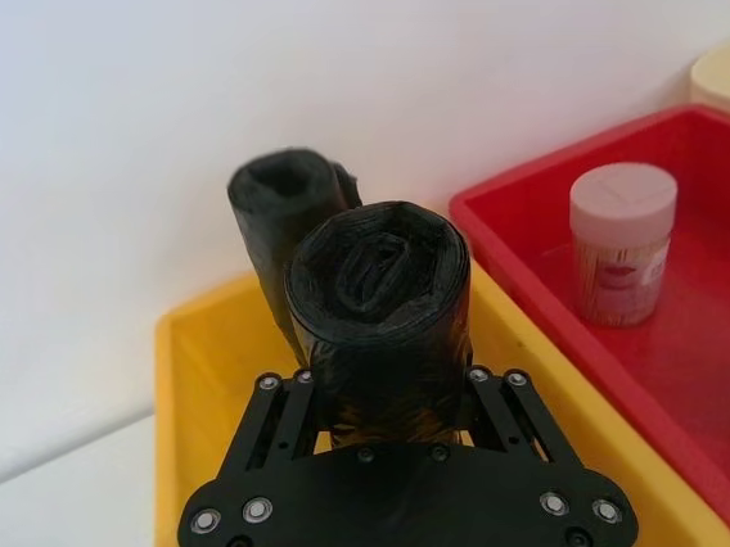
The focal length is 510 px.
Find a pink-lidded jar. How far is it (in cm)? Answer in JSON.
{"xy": [622, 202], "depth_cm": 25.3}
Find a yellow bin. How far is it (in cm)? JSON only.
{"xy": [222, 339], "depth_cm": 31.3}
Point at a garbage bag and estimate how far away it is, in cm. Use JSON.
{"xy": [408, 384], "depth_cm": 12.8}
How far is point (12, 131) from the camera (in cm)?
22.9
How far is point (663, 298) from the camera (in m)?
0.306
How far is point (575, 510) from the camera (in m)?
0.102
